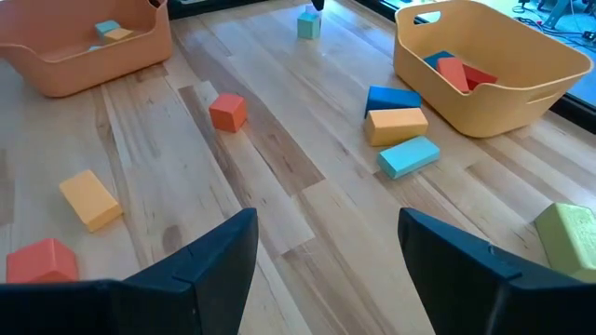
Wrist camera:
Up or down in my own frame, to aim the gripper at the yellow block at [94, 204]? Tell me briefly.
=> Move down.
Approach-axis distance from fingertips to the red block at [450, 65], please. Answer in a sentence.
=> Along the tool axis, the red block at [450, 65] sits beyond the tool tip by 13.0 in.
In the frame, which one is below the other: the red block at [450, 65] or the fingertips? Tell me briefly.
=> In the frame, the fingertips are below the red block at [450, 65].
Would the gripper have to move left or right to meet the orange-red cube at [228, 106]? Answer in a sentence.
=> For alignment with the orange-red cube at [228, 106], the direction of travel is left.
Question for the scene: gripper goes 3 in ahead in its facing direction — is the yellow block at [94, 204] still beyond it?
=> yep
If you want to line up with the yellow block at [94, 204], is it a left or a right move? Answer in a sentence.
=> The side of the gripper that the yellow block at [94, 204] is on is the left.
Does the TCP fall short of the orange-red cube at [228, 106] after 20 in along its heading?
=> nope
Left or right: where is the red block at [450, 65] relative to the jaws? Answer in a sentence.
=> To grasp the red block at [450, 65], the jaws have to slide right.
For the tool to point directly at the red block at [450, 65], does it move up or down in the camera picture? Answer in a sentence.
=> Going by the hand-eye camera, the hand must shift toward the red block at [450, 65] up.
